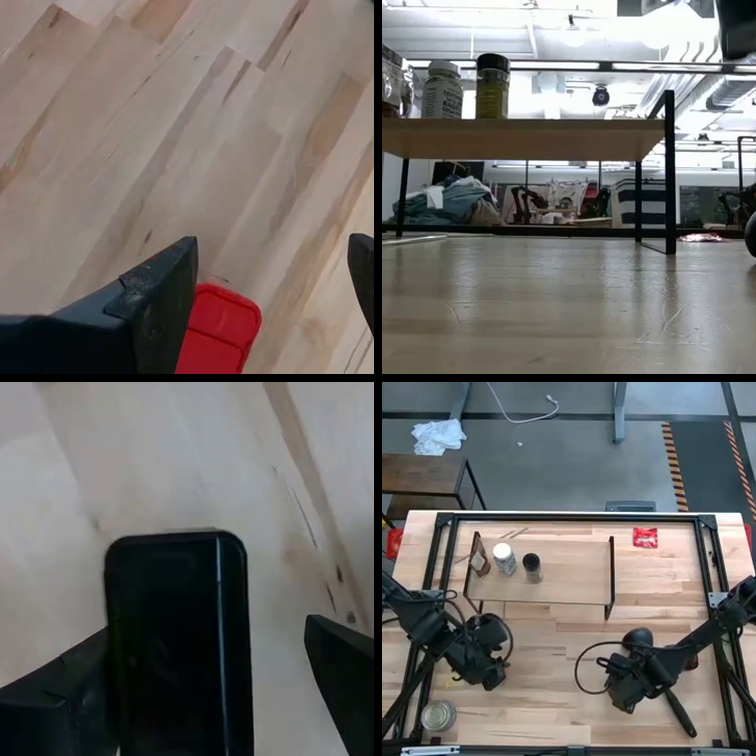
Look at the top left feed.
The alignment correction needed for the red square tin seen at <219, 327> in the gripper frame is 21 mm to the left and 85 mm down.
In the gripper's forward direction, the gap from the tips to the red square tin seen at <219, 327> measures 58 mm.
